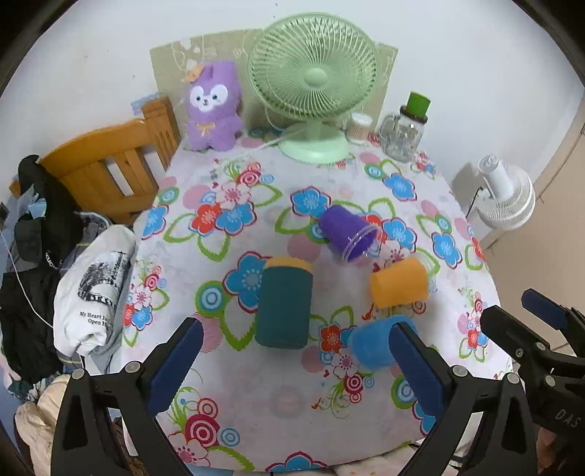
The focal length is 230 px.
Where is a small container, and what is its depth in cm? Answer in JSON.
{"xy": [283, 314], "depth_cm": 25.7}
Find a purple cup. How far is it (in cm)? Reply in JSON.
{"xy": [350, 235], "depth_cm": 30.0}
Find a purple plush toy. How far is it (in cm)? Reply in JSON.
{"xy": [214, 93], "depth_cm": 37.6}
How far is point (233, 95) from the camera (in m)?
0.392
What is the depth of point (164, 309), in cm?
29.6
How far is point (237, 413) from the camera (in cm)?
23.4
